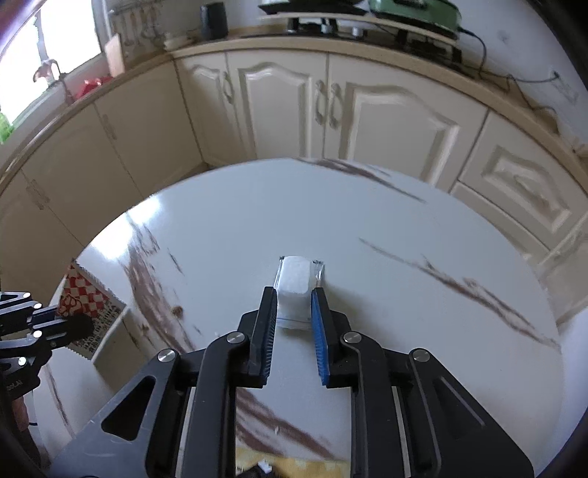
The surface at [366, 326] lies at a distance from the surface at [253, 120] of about 33.4 inches.
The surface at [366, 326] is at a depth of 5.1 inches.
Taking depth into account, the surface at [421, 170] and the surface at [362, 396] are 24.3 inches apart.
